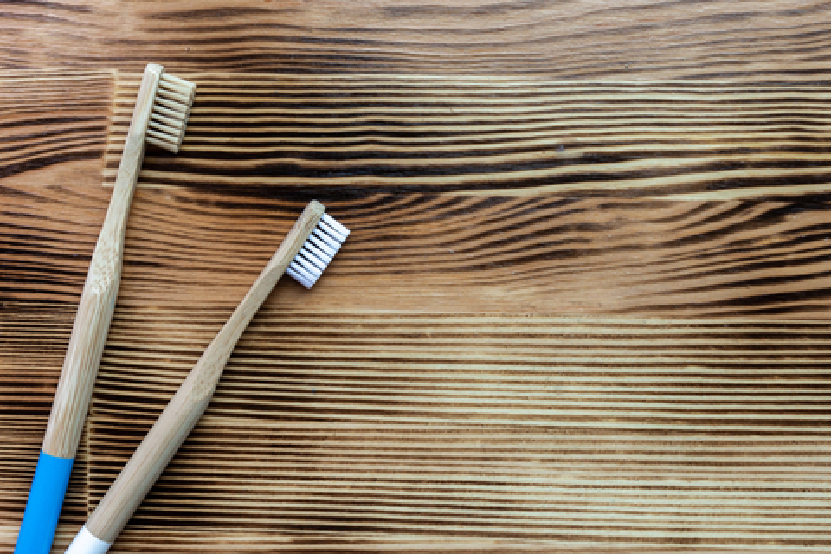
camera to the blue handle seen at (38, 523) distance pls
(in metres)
0.311 metres, roughly.
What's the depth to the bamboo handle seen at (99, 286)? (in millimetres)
313 millimetres, roughly.
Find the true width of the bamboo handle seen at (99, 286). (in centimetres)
That'd be about 1.1 centimetres.
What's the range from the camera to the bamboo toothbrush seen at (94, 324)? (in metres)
The camera is 0.314 metres from the bamboo toothbrush seen at (94, 324).
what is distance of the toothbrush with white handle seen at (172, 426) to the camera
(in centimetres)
About 30.8 centimetres from the camera.
